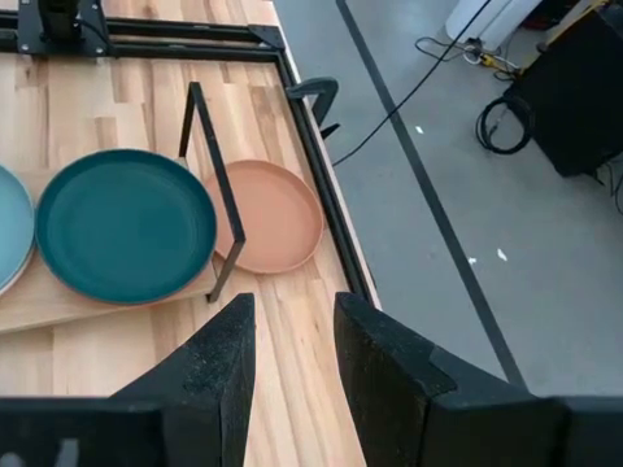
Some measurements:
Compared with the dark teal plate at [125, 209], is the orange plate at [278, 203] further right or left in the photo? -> right
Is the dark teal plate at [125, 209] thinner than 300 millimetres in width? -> yes
